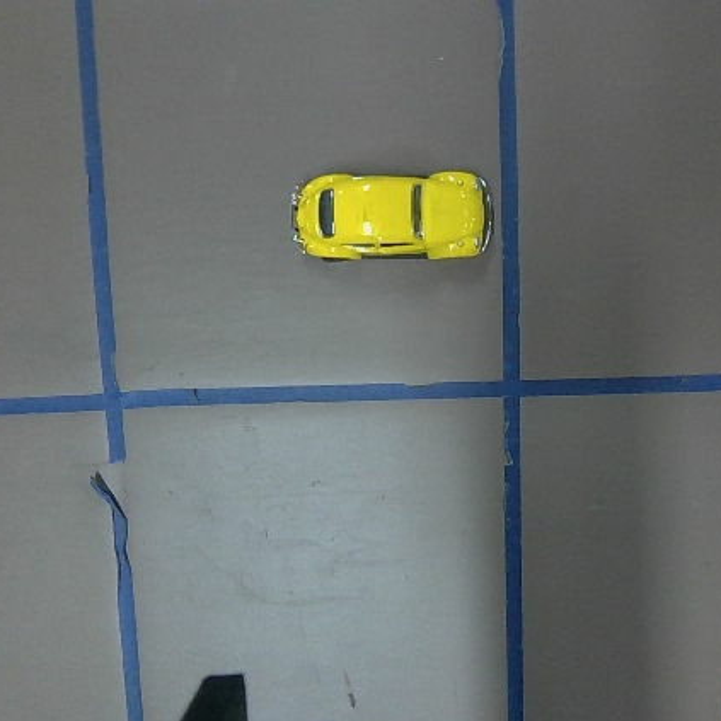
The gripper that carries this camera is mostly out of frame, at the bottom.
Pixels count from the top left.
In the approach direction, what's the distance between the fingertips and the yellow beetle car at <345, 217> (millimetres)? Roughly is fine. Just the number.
286
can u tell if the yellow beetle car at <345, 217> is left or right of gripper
left
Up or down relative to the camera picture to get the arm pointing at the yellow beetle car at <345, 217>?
up
